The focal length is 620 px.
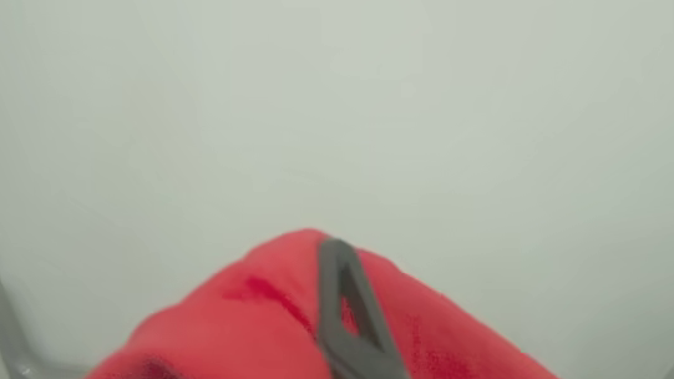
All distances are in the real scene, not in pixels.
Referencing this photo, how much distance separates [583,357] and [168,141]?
23.08 inches

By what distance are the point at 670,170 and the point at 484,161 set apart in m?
0.179

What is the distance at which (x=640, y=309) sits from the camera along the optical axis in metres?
0.698

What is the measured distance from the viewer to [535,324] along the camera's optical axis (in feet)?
2.433

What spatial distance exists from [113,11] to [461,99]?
1.449 ft

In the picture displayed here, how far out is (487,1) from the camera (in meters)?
0.658

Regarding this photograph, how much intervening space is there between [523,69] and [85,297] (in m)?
0.724

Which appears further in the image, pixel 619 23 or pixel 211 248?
pixel 211 248

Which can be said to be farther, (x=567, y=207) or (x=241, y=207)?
(x=241, y=207)

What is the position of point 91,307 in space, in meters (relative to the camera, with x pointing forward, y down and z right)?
(0.963, 0.189, -0.397)

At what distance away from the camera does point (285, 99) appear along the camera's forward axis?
0.759 metres

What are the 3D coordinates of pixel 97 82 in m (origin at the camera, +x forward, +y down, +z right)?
(0.837, -0.142, -0.318)

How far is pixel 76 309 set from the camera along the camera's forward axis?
3.201ft

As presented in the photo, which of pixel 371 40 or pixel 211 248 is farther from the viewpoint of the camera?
pixel 211 248

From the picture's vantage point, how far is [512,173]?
0.699 meters

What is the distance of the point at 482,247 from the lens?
0.733m

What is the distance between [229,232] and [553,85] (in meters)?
0.432

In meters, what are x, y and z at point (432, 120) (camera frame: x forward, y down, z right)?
(0.710, -0.073, 0.105)

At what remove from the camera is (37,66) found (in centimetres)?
85.8

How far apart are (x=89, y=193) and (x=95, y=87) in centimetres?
15.8

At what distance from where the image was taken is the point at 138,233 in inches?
34.99
